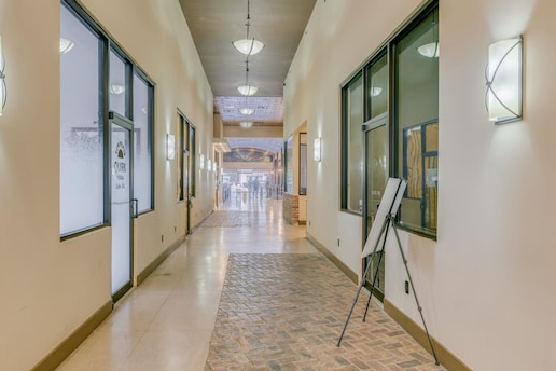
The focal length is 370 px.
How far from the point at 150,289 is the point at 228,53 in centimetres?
788

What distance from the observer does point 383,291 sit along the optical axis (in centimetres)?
428

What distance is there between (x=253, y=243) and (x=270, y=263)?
2.14 metres

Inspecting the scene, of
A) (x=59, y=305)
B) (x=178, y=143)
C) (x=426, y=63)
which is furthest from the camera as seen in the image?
(x=178, y=143)

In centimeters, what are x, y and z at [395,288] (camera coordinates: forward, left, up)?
(378, -118, -103)

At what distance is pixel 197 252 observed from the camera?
7.14 metres

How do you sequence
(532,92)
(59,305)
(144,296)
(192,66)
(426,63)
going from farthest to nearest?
(192,66), (144,296), (426,63), (59,305), (532,92)

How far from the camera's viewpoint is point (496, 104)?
218 centimetres

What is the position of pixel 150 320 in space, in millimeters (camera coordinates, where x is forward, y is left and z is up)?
(3695, 1282, -1356)

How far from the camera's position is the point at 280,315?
3880 mm

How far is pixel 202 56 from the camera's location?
1096cm

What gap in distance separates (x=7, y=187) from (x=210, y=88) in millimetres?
12684

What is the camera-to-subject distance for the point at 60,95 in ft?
9.71

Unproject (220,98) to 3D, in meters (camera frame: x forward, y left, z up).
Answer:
(16.28, 2.52, 3.77)

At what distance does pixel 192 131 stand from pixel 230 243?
3590 mm

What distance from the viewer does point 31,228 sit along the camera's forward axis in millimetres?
2447

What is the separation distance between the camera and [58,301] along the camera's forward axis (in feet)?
9.19

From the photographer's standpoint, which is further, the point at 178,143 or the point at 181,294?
the point at 178,143

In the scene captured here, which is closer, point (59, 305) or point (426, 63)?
point (59, 305)

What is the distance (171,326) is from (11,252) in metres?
1.74

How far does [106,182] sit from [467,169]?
341 cm

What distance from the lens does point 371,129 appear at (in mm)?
4769

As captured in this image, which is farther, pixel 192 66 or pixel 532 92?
pixel 192 66
